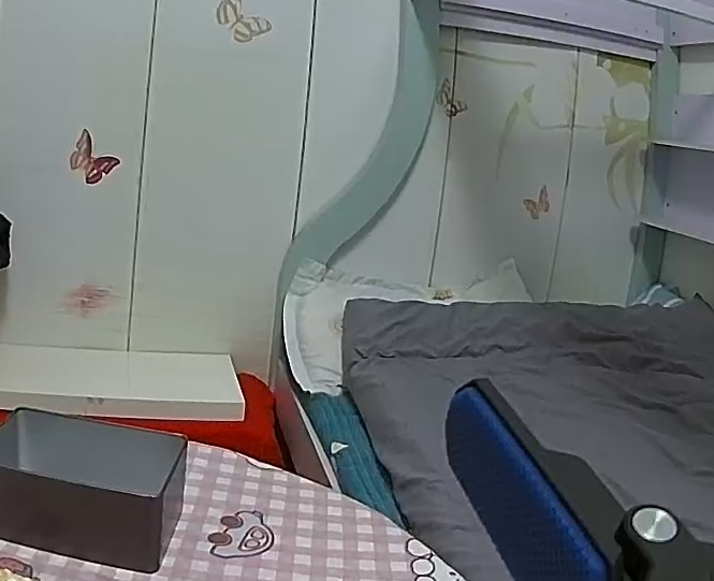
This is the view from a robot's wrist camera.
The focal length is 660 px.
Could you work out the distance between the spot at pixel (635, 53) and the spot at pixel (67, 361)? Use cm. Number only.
180.2
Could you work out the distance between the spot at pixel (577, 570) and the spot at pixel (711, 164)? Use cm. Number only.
191.8
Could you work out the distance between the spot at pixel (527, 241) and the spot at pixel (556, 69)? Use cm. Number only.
48.2
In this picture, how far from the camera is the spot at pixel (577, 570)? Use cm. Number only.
8.2
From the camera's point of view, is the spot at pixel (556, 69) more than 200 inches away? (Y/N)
N
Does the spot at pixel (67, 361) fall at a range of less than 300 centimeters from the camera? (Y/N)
Y
